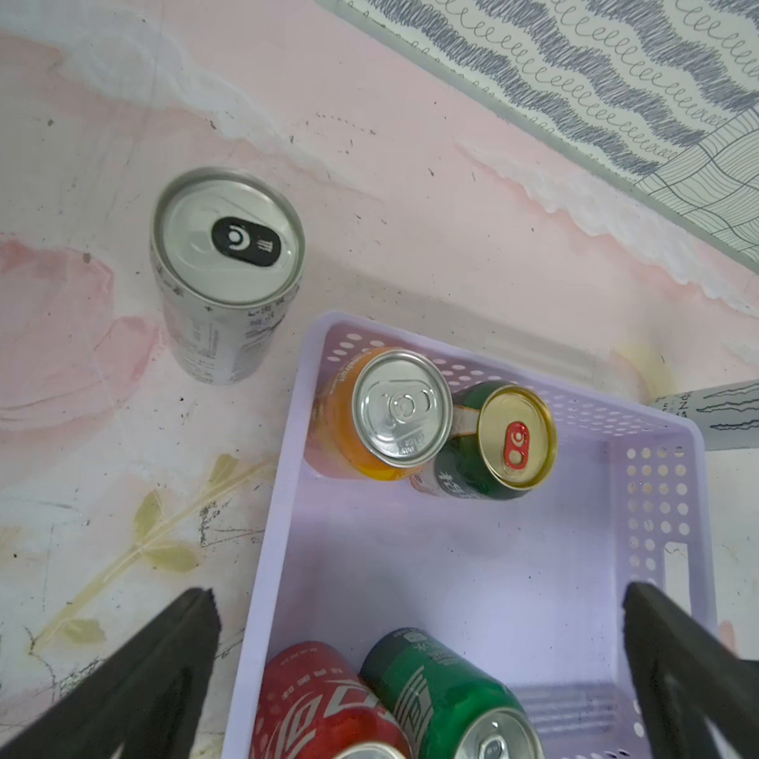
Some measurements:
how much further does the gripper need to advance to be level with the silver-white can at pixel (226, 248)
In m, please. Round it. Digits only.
0.10
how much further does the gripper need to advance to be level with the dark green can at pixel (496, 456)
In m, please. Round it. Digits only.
0.12
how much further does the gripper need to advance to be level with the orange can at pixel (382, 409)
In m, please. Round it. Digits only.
0.11
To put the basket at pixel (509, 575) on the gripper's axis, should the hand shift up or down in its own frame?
down
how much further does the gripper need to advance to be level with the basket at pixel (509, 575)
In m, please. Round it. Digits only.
0.18
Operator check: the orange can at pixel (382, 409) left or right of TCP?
left
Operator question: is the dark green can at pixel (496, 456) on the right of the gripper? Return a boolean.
true
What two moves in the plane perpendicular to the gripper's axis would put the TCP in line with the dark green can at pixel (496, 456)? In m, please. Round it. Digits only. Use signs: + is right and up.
0.04, -0.06
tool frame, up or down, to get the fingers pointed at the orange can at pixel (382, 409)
down
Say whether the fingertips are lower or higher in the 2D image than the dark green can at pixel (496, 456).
lower
